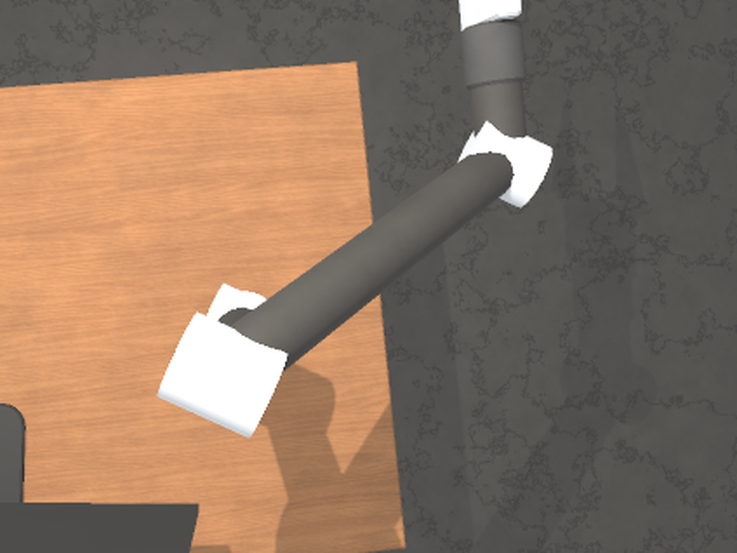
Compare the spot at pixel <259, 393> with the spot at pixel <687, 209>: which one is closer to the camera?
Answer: spot at pixel <259, 393>
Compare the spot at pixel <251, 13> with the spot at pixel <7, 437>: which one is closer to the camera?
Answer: spot at pixel <7, 437>
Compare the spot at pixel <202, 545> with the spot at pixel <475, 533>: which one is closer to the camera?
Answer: spot at pixel <202, 545>
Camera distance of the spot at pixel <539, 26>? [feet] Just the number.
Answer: 6.1
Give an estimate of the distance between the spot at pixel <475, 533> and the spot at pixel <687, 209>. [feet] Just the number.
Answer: 2.8
